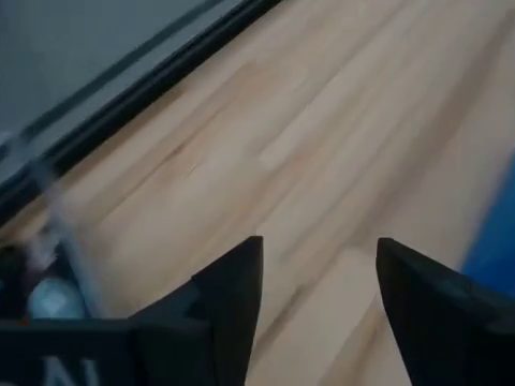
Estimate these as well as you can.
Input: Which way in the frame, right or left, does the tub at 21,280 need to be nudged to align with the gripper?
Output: right
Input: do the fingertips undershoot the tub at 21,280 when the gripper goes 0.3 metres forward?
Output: nope
